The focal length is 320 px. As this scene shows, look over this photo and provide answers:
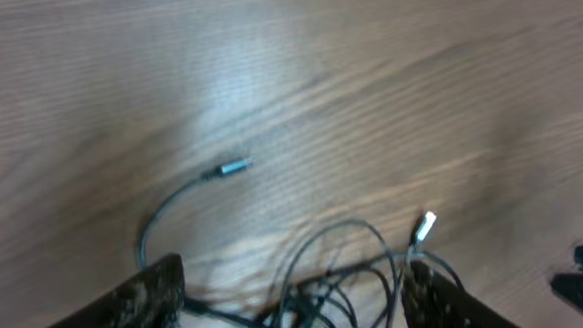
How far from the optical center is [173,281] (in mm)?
89

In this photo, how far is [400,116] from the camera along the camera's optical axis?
31.5 centimetres

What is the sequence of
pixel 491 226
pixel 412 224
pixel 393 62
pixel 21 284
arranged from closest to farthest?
pixel 21 284 < pixel 393 62 < pixel 412 224 < pixel 491 226

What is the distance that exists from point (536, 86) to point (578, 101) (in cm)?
7.8

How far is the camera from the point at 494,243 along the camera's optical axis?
0.372m

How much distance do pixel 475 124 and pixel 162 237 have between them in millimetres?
333

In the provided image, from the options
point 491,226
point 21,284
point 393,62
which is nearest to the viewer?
point 21,284

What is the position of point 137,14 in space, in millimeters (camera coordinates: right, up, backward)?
(-115, 112, -239)

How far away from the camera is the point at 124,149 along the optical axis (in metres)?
0.247

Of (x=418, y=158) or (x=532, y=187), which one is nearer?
(x=418, y=158)

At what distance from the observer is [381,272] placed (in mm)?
328

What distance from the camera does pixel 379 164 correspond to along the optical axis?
0.314 meters

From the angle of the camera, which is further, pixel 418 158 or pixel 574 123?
pixel 574 123

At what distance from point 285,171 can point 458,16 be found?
241 millimetres

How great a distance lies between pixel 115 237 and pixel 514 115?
42.3cm

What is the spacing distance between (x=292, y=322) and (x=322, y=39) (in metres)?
0.264

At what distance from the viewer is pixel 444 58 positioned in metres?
0.323

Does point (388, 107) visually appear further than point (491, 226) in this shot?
No

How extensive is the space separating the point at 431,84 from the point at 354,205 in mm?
146

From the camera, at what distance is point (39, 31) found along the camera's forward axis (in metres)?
0.223

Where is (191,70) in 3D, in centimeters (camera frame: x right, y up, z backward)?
(-8.0, 7.4, -25.5)

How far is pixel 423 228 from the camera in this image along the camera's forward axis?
336 mm

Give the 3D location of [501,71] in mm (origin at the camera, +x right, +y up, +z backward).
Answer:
(233, 103, -347)
